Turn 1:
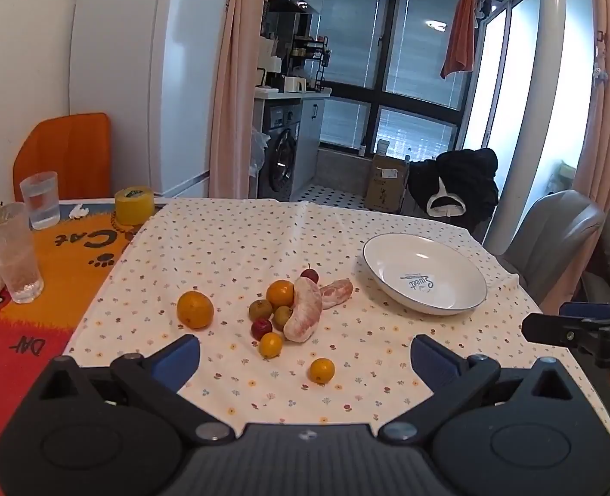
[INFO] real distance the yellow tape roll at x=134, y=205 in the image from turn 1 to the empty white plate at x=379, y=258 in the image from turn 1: 0.444 metres.
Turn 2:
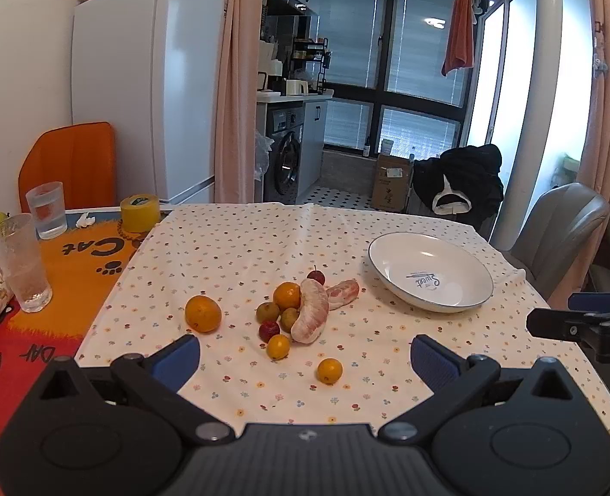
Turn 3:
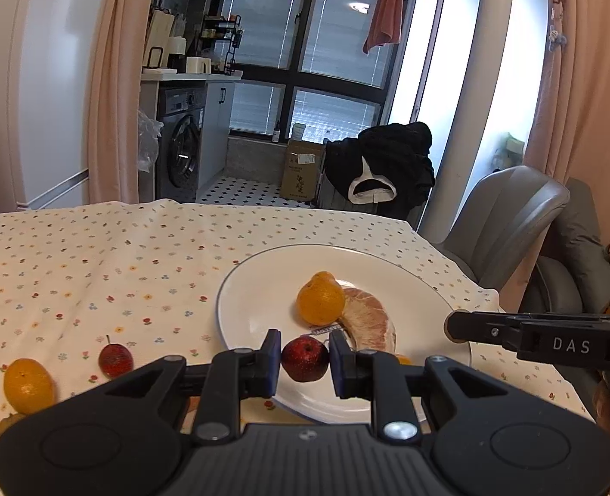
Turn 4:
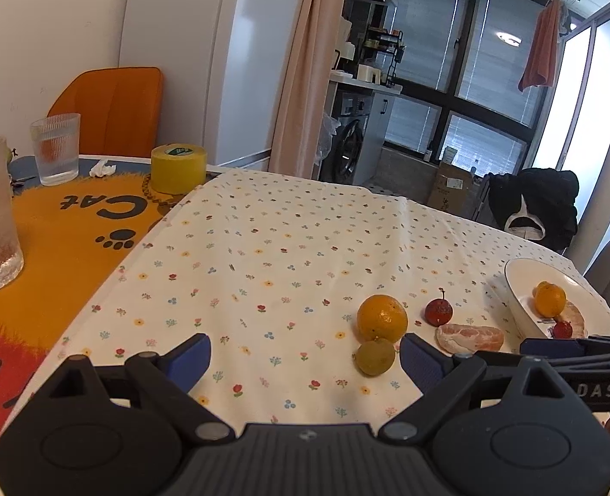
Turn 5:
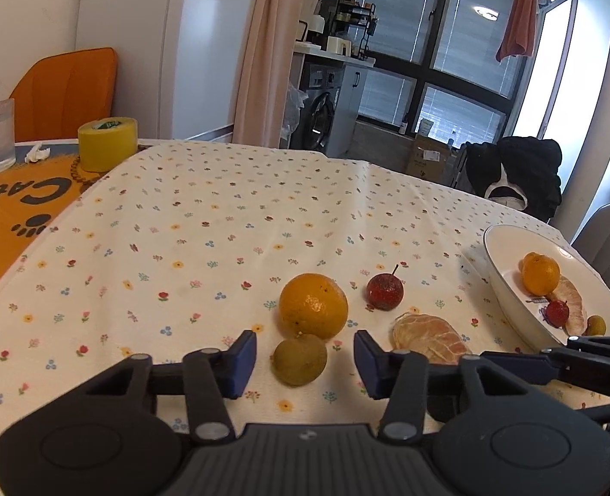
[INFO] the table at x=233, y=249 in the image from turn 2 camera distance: 0.525 metres.
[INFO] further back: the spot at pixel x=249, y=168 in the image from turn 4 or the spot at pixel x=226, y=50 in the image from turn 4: The spot at pixel x=249, y=168 in the image from turn 4.
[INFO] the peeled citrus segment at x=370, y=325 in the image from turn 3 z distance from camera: 0.259 metres.
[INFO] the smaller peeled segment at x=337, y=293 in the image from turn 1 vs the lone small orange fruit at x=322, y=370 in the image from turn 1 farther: The smaller peeled segment.
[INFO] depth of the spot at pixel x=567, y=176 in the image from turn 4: 1.013 metres.
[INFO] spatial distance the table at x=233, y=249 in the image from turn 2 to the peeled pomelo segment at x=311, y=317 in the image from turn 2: 0.222 metres.
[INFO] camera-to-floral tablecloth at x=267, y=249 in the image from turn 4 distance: 0.324 metres.
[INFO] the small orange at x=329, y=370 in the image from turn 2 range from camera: 0.304 metres.
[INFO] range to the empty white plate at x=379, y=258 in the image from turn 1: 0.506 metres.
